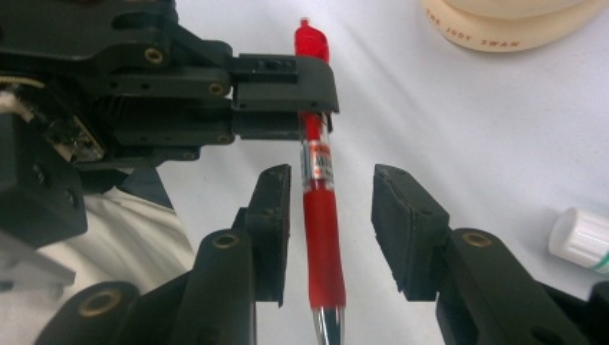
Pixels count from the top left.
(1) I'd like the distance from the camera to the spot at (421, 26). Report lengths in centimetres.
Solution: 20.2 cm
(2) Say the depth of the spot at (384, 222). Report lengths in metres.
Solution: 0.095 m
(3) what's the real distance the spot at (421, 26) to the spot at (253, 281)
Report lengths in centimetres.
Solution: 20.2 cm
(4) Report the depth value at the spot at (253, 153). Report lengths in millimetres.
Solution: 234 mm
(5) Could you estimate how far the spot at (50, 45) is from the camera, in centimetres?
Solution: 9.2 cm
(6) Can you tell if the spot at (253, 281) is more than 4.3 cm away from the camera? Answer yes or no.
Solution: yes
